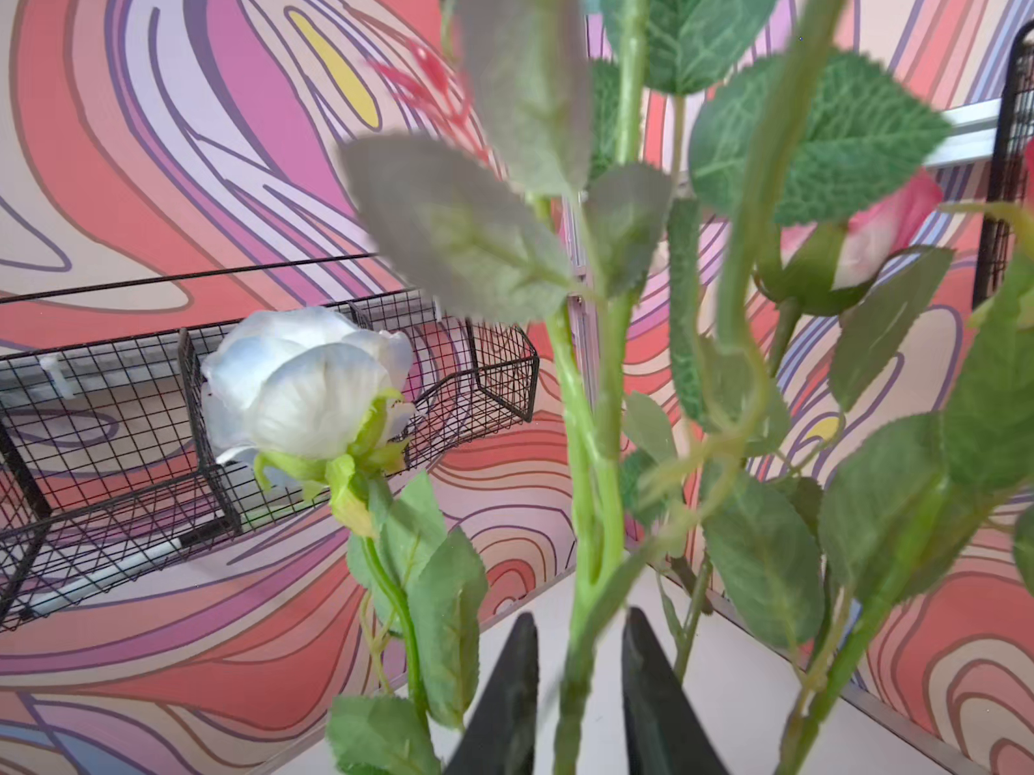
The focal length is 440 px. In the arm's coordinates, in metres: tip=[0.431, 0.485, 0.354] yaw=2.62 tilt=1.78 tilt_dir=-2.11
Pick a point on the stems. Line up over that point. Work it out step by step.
Stems: pixel (585, 468)
Spot straight below the gripper: (567, 632)
Offset right in the picture: about 0.008 m
Offset up in the picture: about 0.004 m
Picture right, in the arm's axes = (cos(yaw), sin(yaw)) = (cos(2.62), sin(2.62)) = (-0.867, 0.498)
Picture up, in the arm's axes = (-sin(yaw), cos(yaw)) = (-0.498, -0.867)
Move = offset right * picture right + offset up * picture up = 0.008 * (-0.867, 0.498) + 0.004 * (-0.498, -0.867) = (-0.009, 0.001) m
New position = tip + move = (0.431, 0.485) + (-0.009, 0.001) = (0.422, 0.486) m
Distance to move = sqrt((-0.009)^2 + 0.001^2) = 0.009 m
Lined up already (within 0.02 m)? 0.009 < 0.02, so yes
